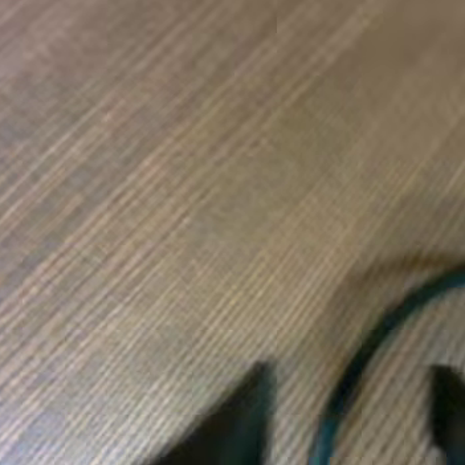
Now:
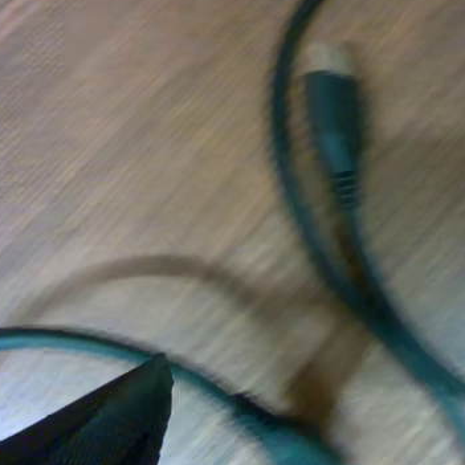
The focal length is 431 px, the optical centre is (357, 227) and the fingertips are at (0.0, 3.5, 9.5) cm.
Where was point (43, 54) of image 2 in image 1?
[393, 47]
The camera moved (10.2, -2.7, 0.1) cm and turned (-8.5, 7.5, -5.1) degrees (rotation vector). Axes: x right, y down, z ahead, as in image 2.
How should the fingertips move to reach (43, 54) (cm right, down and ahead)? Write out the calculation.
Match in image 1: (393, 47)
Lens distortion: small
Corrected for the turn = (393, 47) rotated by (8.5, -7.5, 5.1) degrees = (357, -31)
Disparity in x = 357 − 43 = 314 px
Pixels from centre = 357 − 357 = 0 px
Depth = (focal length × move right − pixels from centre × move ahead) / disparity = (431 × 10.2 − 0 × 0.1) / 314 = (4396.2 − 0) / 314 = 4396.2 / 314 = 14.0 cm
Right of the camera ≈ -10.4 cm
Down from the camera ≈ -5.7 cm
Offset = (right, down, depth) − fingertips = (-10.4, -5.7, 14.0) − (0.0, 3.5, 9.5) = (-10.4, -9.2, 4.5) cm
Would the fingertips close on that exact spot? no
